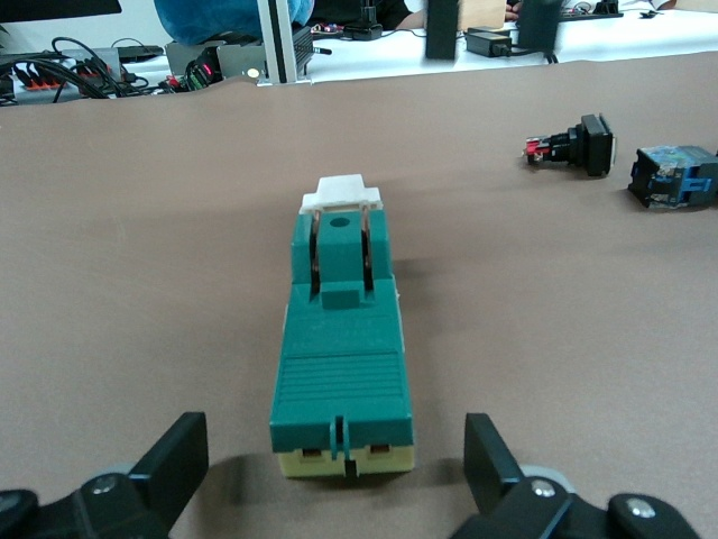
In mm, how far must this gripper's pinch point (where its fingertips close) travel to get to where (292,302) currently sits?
55

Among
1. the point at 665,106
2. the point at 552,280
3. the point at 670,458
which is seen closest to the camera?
the point at 670,458

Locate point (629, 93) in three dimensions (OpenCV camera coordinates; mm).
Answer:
(319, -216, 514)

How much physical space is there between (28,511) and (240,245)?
0.626 feet

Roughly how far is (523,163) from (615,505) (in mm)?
308

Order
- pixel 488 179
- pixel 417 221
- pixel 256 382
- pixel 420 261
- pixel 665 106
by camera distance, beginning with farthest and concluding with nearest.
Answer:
pixel 665 106
pixel 488 179
pixel 417 221
pixel 420 261
pixel 256 382

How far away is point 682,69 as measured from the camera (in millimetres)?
601

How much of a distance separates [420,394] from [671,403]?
93 mm

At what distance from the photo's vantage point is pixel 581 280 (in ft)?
0.740

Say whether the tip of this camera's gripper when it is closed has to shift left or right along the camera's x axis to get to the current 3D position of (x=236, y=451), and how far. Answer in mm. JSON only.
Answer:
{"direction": "left", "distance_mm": 35}

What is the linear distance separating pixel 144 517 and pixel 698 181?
333 millimetres

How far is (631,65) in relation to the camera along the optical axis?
64.1cm

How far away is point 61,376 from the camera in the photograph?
189 mm

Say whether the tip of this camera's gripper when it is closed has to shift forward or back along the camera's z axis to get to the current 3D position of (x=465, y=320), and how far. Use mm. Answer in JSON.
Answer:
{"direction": "forward", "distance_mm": 41}

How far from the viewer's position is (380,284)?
17.9 cm

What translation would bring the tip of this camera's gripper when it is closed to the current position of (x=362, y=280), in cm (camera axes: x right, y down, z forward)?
(1.1, -6.0, 1.8)

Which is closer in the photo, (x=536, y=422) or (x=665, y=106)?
(x=536, y=422)

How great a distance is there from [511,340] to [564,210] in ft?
0.456

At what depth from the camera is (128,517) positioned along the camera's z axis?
0.299 ft

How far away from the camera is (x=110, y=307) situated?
22.8cm

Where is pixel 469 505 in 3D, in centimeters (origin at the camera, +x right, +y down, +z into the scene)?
(3.3, 7.2, 13.4)

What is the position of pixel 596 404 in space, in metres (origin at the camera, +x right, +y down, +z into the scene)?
(0.088, 0.049, 0.163)

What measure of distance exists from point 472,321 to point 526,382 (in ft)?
0.131

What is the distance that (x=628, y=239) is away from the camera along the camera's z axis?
25.5 cm

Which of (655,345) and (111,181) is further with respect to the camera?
(111,181)

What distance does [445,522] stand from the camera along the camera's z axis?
13.0 centimetres

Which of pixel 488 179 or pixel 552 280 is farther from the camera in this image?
pixel 488 179
